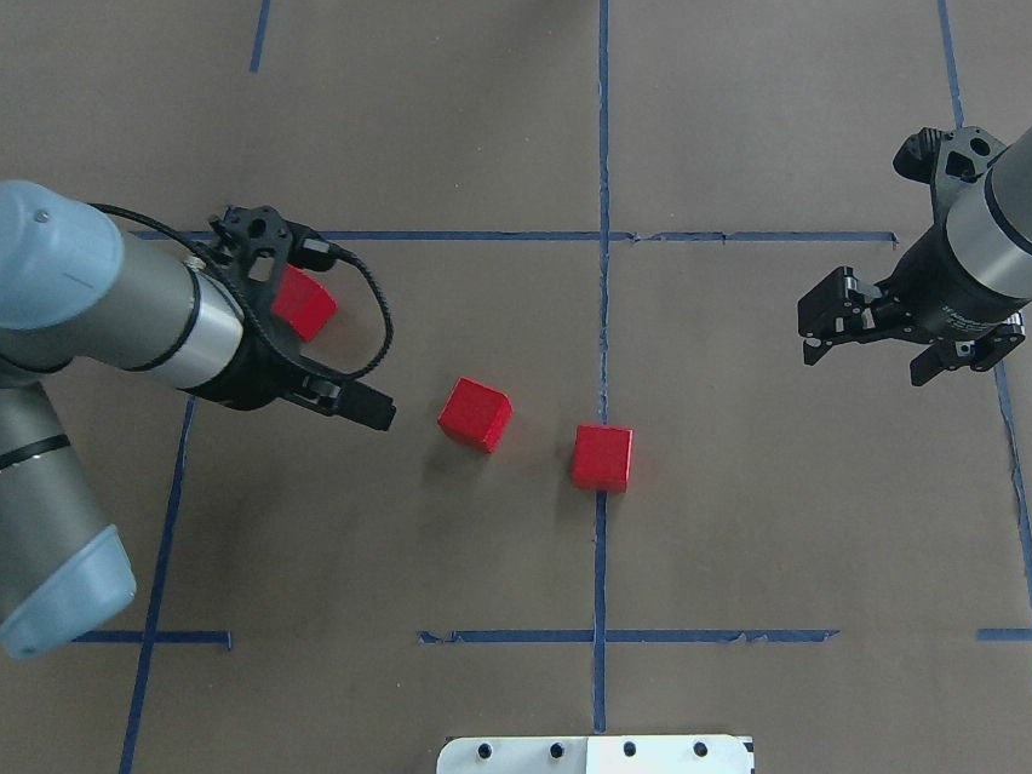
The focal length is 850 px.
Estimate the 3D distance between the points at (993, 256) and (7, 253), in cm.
51.9
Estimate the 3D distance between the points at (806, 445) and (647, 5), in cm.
55.5
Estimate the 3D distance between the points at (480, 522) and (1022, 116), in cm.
73.8
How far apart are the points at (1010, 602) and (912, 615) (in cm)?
9.0
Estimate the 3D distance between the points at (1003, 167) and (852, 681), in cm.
48.2
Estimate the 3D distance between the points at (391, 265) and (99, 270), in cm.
43.6
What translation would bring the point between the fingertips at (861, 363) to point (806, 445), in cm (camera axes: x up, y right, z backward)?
-8.3, -1.1, -15.2
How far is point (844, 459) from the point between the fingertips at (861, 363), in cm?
18.0
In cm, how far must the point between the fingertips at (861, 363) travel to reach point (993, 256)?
19.9
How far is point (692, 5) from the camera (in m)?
1.010
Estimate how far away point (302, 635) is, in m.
0.756
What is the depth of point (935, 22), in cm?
99.9
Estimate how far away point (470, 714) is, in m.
0.732
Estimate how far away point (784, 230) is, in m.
0.902
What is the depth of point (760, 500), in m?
0.798
